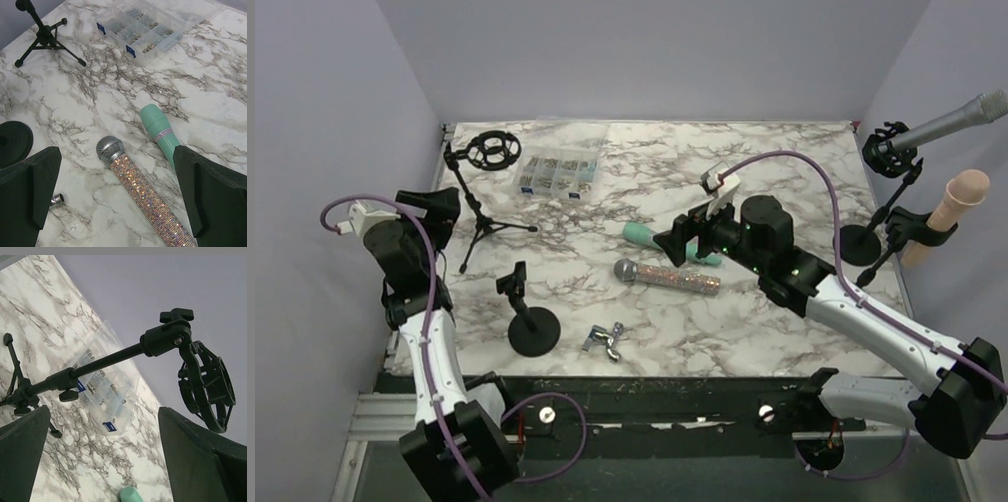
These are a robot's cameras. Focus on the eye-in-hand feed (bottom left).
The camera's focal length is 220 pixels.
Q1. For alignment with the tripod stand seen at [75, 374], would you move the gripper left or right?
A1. left

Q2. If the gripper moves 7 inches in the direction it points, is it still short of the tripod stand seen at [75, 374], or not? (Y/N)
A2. N

